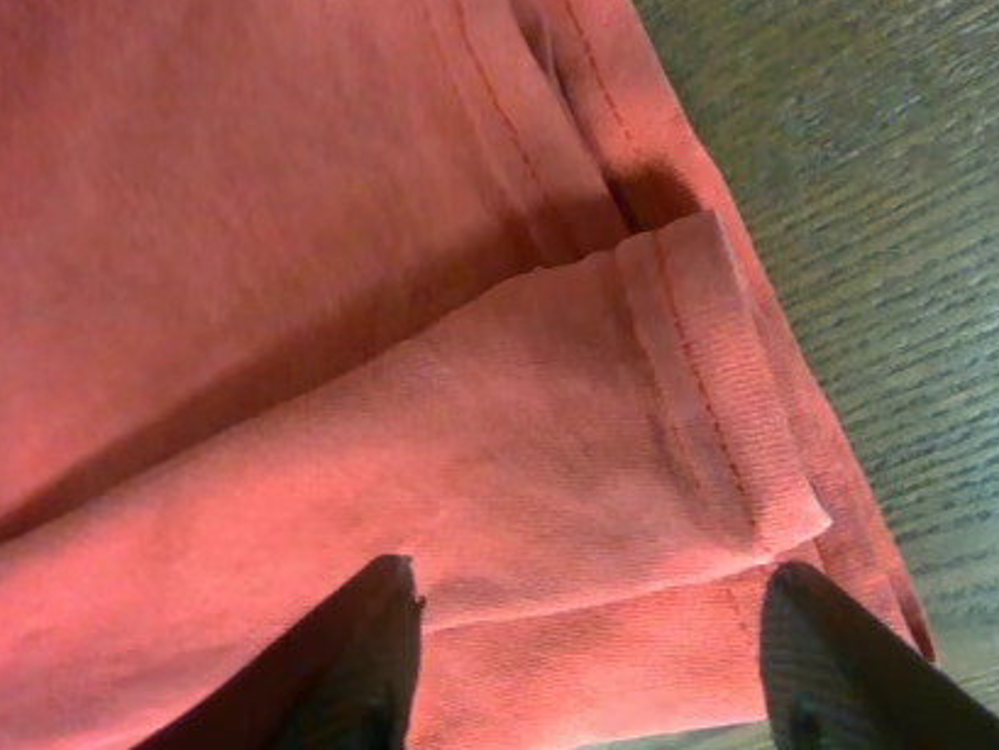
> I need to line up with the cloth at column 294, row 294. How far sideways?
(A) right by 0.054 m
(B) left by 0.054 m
B
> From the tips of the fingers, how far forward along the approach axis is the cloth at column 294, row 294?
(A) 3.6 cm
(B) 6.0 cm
B
